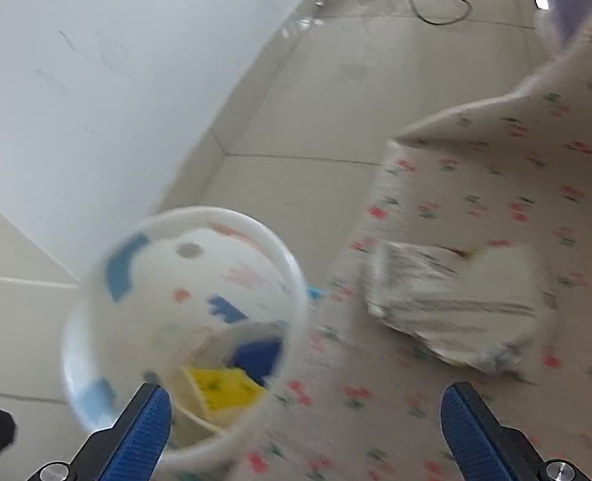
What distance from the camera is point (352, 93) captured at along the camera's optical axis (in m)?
0.84

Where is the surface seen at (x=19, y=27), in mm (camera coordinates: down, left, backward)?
(-267, 335, -375)

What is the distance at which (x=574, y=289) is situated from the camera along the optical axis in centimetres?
19.0

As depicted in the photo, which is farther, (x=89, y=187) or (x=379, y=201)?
(x=89, y=187)

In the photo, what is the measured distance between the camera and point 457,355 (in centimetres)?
17.3

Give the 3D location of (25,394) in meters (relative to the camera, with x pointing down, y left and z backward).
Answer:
(0.151, 0.279, -0.339)

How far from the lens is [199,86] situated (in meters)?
0.72

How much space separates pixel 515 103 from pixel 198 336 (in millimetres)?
363

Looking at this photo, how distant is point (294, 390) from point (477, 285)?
106 millimetres

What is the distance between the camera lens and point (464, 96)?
0.76m

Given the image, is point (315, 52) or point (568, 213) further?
point (315, 52)

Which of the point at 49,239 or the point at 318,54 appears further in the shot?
the point at 318,54

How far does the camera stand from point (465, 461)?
8.6 cm

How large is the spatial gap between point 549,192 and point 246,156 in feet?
2.12

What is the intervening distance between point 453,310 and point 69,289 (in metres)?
0.39

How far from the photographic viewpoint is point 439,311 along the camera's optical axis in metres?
0.19

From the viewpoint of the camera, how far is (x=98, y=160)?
54.2 centimetres

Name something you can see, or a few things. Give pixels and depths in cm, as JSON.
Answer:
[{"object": "counter", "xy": [540, 156], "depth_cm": 22.7}, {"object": "crumpled printed paper", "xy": [460, 311], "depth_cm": 18.3}]
